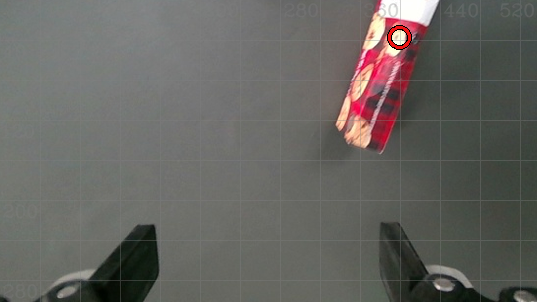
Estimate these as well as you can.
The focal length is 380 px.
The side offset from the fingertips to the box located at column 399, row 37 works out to 0.120 m right.
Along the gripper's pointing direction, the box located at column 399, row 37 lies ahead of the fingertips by 0.237 m.
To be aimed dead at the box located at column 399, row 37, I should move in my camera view up.
